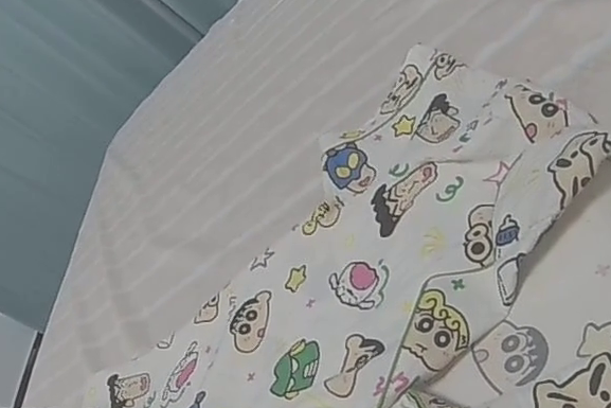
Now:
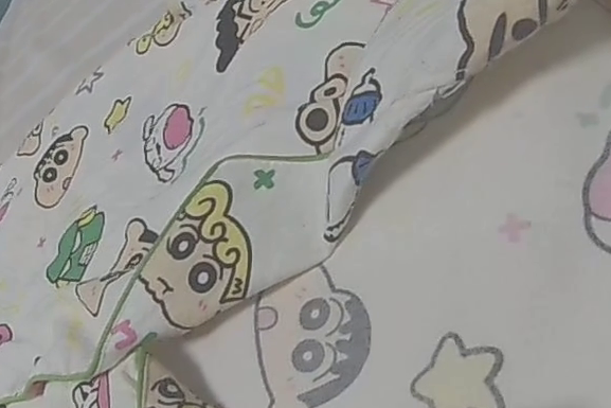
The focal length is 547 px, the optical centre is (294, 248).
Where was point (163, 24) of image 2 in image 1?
[321, 212]
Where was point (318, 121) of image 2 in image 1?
[478, 249]
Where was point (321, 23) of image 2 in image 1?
[456, 197]
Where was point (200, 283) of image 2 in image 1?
[442, 342]
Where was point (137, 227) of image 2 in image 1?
[355, 340]
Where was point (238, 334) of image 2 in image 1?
[466, 368]
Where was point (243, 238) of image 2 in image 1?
[459, 315]
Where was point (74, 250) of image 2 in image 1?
[294, 371]
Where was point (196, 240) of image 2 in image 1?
[432, 320]
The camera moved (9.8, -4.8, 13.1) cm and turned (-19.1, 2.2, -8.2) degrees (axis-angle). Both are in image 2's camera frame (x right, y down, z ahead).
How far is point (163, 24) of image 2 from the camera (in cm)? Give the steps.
In image 1: (321, 212)
Lens distortion: too large to triangulate
Depth by eye ≈ 30.8 cm
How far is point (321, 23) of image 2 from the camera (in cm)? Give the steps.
In image 1: (456, 197)
Lens distortion: too large to triangulate
Depth by eye ≈ 20.3 cm
